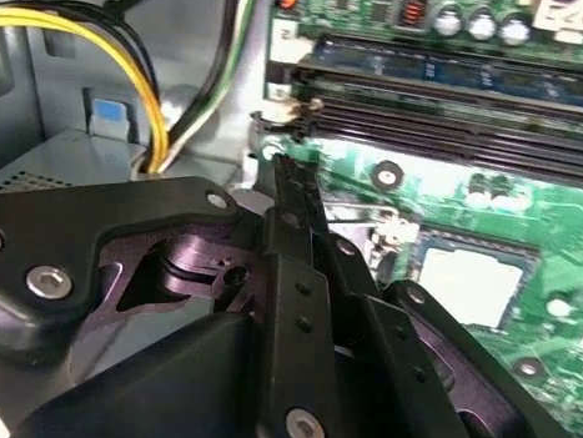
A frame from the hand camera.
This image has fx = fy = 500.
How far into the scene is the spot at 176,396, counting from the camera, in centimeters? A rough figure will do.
7 cm
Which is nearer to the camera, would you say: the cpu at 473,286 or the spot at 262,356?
the spot at 262,356
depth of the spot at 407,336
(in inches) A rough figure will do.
4 in
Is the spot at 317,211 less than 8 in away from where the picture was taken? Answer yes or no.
yes
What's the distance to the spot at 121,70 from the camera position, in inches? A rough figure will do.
8 in
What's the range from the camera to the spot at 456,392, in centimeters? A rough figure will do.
11 cm
